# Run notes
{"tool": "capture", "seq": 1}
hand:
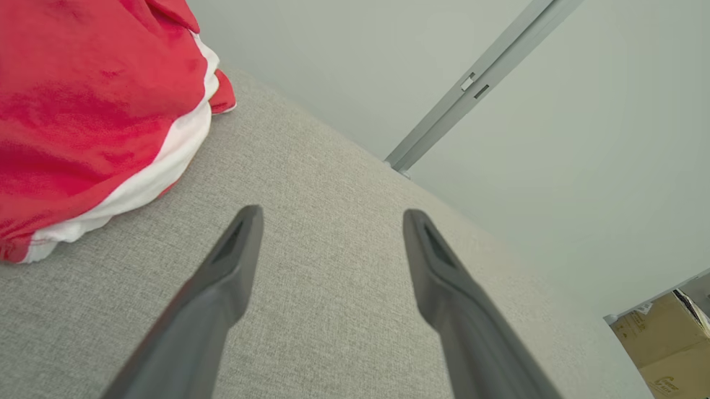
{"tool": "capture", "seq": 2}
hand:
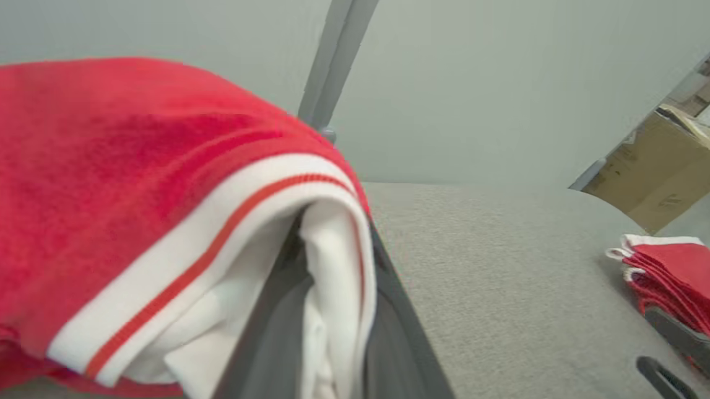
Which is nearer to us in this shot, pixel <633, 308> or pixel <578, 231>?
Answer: pixel <633, 308>
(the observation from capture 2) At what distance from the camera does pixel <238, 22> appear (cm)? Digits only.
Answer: 40.2
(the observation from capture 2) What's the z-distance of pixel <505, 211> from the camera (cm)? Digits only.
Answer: 40.7
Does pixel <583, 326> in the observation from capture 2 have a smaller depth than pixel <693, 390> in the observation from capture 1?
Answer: yes
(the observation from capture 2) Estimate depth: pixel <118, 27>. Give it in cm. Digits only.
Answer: 32.7
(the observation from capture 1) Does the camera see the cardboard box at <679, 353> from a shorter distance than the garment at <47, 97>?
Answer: no
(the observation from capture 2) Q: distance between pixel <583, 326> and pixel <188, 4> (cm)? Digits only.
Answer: 48.8
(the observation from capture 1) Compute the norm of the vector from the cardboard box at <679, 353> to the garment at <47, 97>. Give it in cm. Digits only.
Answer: 142.3
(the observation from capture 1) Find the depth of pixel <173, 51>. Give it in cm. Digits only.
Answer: 20.4
